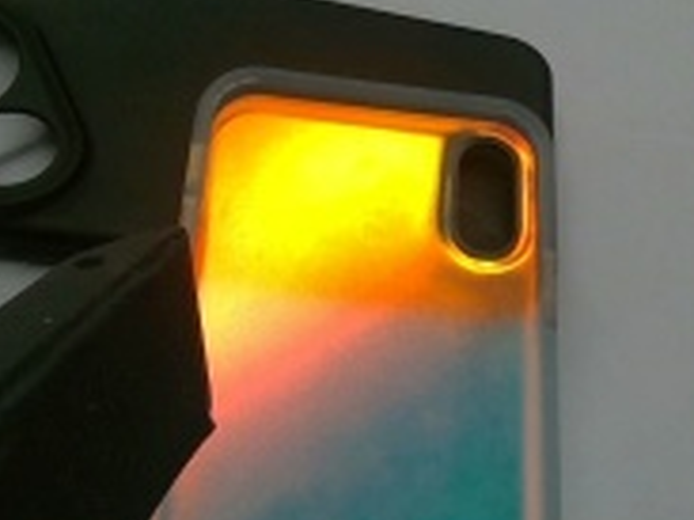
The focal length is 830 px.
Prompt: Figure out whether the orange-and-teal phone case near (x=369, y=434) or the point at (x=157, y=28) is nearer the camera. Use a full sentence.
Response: Between the point at (x=157, y=28) and the orange-and-teal phone case near (x=369, y=434), the lens is nearest to the orange-and-teal phone case near (x=369, y=434).

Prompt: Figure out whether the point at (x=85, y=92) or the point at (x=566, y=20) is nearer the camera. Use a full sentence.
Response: Between the point at (x=566, y=20) and the point at (x=85, y=92), the lens is nearest to the point at (x=85, y=92).

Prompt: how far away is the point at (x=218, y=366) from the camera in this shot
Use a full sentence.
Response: The distance from the camera to the point at (x=218, y=366) is 16.9 centimeters.

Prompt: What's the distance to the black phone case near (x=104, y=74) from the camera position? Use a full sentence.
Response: The estimated depth of the black phone case near (x=104, y=74) from the camera is 19.1 centimeters.

